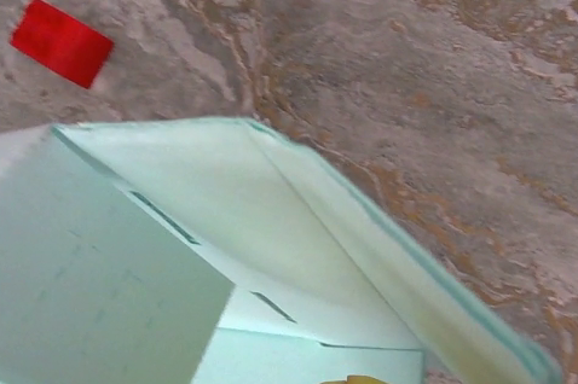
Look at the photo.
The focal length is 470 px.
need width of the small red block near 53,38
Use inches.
1.2 in.
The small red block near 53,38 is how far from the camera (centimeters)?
26.4 cm.
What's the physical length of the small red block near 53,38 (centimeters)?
5.3 cm.
